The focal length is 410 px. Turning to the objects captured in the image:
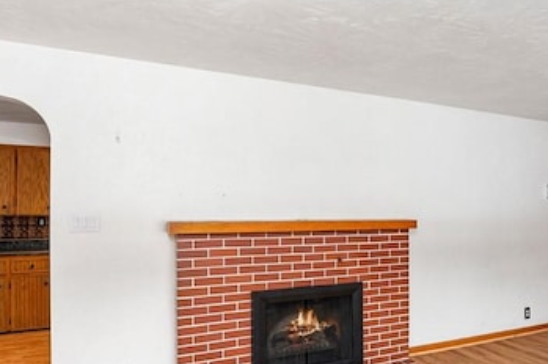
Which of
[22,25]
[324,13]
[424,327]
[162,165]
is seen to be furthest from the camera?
[424,327]

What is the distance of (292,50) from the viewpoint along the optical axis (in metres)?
2.67

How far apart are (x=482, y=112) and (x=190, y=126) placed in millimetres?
2892

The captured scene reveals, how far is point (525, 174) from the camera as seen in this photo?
4141 mm

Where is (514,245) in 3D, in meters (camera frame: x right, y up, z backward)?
(2.58, -0.68, -4.04)

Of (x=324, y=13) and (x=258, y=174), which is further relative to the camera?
(x=258, y=174)

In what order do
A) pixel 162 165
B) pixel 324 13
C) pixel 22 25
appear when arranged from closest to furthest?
pixel 324 13 → pixel 22 25 → pixel 162 165

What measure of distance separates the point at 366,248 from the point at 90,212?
2064 mm

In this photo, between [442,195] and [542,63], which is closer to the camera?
[542,63]

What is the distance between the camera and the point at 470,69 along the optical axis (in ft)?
9.28

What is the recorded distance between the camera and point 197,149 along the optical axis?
123 inches

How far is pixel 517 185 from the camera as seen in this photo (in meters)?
4.11

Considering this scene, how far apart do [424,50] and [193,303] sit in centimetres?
229

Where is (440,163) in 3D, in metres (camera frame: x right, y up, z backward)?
(1.63, 0.17, -3.82)

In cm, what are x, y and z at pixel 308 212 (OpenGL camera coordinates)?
(30, -26, -338)

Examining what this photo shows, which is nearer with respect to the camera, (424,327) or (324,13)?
(324,13)

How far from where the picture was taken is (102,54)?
2.96m

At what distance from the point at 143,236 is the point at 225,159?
0.78 metres

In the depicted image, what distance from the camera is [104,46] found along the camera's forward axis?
281 cm

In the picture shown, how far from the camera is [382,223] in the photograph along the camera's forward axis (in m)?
3.40

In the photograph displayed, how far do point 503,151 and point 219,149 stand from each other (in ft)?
9.74

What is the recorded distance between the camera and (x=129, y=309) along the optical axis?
9.59 ft

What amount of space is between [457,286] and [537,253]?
1181 mm
